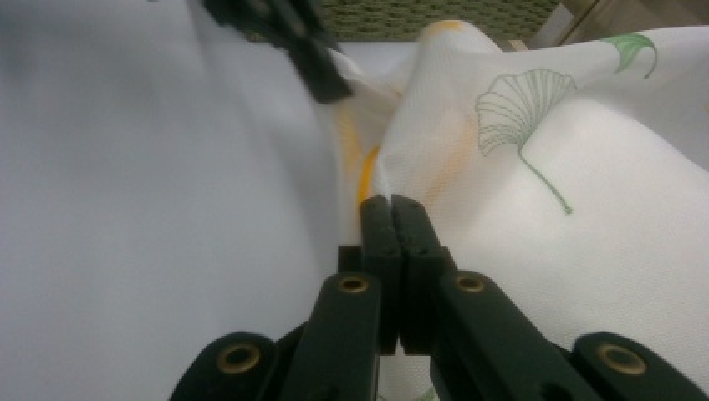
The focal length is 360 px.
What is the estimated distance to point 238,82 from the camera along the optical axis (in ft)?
0.934

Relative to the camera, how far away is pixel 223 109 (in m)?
0.267

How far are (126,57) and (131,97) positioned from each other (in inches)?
1.63

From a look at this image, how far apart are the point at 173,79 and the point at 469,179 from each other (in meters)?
0.228

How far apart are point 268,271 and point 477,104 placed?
0.472 ft

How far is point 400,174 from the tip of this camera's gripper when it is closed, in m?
0.031

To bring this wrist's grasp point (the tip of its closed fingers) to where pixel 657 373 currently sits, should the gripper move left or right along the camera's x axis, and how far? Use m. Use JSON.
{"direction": "right", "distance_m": 0.034}

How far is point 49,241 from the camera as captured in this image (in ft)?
0.616

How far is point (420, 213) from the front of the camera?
0.329ft

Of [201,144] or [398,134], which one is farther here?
[201,144]

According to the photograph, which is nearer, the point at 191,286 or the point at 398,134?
the point at 398,134

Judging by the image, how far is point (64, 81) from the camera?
0.240m

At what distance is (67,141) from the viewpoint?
220mm

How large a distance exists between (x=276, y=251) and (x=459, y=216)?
111mm

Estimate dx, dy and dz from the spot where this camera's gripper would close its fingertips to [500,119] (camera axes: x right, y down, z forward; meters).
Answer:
(0.058, -0.043, 0.053)

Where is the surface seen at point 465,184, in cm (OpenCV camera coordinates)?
(5.1, -0.7, 16.5)

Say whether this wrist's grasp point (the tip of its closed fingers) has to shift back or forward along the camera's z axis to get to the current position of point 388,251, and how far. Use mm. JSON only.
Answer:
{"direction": "back", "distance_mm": 31}

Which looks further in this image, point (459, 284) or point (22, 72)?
point (22, 72)

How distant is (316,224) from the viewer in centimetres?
23.7

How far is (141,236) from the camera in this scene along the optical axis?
7.95 inches

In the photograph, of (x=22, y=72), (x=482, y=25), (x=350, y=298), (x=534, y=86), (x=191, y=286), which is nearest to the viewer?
(x=350, y=298)

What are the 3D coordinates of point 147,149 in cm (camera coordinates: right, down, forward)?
(-13.2, -3.3, 23.2)

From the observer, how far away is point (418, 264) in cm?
7.8

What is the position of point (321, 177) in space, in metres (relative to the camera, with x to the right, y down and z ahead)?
(-0.023, -0.016, 0.259)

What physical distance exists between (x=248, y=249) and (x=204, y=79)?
146 mm

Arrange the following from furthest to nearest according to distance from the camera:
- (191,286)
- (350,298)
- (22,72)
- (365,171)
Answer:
(22,72), (191,286), (365,171), (350,298)

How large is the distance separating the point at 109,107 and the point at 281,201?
13.1cm
